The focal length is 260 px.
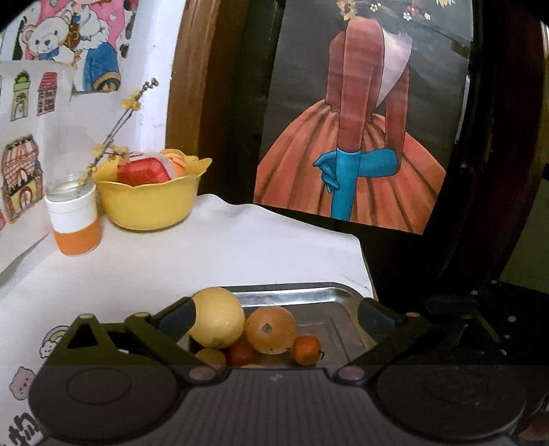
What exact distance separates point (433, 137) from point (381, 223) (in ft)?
1.10

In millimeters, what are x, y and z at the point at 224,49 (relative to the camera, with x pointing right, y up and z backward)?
(-119, 433, -455)

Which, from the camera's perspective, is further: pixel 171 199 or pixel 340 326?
pixel 171 199

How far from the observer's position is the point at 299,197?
762 mm

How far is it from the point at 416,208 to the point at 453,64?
0.52m

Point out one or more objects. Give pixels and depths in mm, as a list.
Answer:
- yellow lemon [217,317]: 208 mm
- small red fruit [241,352]: 207 mm

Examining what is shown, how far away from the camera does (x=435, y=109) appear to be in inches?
23.21

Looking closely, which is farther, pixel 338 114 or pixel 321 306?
pixel 338 114

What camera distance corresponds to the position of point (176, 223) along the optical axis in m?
0.42

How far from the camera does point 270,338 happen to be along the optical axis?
21.2 centimetres

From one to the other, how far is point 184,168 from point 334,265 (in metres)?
0.32

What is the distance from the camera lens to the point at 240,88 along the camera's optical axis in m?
0.61

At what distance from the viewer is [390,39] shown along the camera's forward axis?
19.77 inches

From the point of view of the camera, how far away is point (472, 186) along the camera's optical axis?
2.226ft

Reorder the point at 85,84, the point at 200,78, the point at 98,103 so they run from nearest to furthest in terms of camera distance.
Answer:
1. the point at 85,84
2. the point at 98,103
3. the point at 200,78

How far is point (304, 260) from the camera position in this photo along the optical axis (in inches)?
15.52

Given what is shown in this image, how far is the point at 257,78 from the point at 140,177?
1.475 ft

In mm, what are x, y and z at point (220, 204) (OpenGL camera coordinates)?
(-116, 70, -513)
